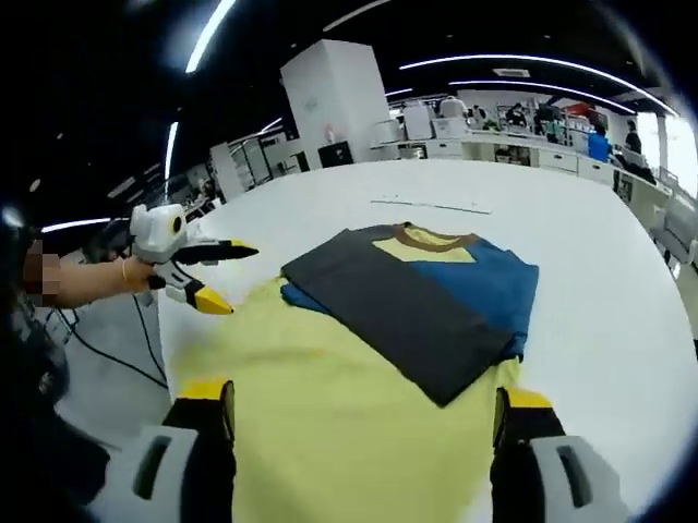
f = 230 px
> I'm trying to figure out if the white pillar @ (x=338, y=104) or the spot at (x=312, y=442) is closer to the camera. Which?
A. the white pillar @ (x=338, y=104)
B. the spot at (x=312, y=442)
B
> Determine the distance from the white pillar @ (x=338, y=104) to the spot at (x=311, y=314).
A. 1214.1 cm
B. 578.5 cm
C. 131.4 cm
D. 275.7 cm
D
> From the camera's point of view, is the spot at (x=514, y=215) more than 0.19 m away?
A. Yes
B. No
A
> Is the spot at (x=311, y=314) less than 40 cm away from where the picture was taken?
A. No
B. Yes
B
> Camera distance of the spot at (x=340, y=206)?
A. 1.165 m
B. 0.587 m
B
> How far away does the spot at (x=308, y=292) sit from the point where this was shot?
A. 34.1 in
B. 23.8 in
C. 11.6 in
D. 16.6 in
C
